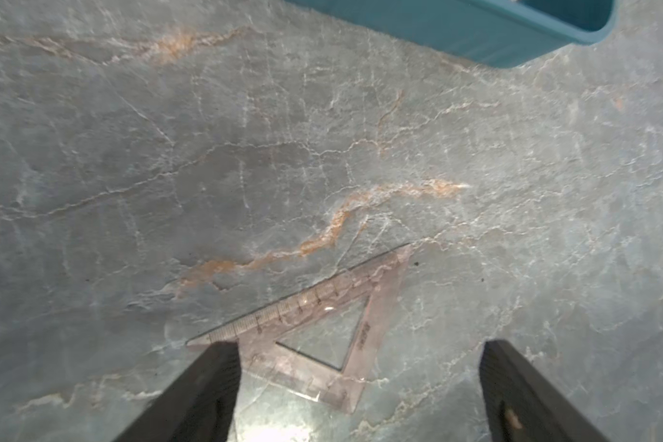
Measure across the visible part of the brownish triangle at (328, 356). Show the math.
Real size ≈ 6.4 cm
Edge pixels: (299, 290), (353, 411)
Size in the image = sqrt((353 - 299)^2 + (411 - 290)^2) = 133 px
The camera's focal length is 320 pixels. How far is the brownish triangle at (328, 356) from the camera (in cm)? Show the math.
Distance = focal length * real size / size in the image = 320 * 6.4 / 133 = 15.4 cm
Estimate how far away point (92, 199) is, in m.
0.131
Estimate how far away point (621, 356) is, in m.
0.260
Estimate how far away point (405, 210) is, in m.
0.193
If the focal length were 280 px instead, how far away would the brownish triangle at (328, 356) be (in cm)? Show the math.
Distance = focal length * real size / size in the image = 280 * 6.4 / 133 = 13.5 cm
